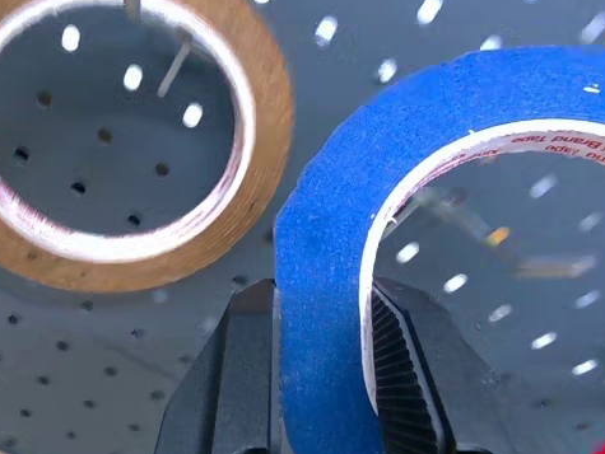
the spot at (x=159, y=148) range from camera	18 centimetres.
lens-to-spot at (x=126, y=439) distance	26 centimetres.
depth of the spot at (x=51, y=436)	25 centimetres.
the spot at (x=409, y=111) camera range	10 centimetres.
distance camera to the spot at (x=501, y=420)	6 centimetres.
